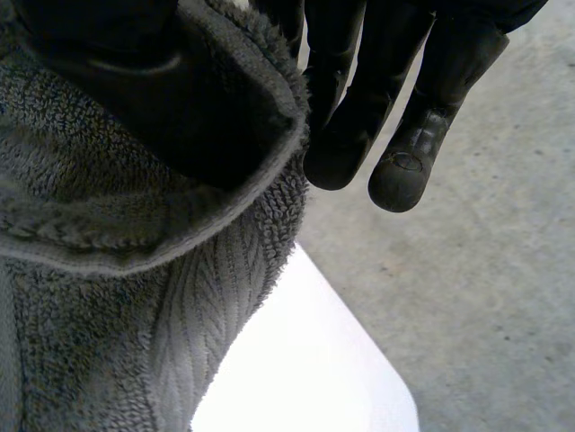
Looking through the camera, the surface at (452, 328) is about 67.3 cm away.
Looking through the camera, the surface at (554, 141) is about 59.5 cm away.
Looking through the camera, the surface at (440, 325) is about 67.9 cm away.
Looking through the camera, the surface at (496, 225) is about 63.2 cm away.
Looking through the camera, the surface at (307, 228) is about 73.1 cm away.
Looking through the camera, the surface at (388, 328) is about 70.8 cm away.
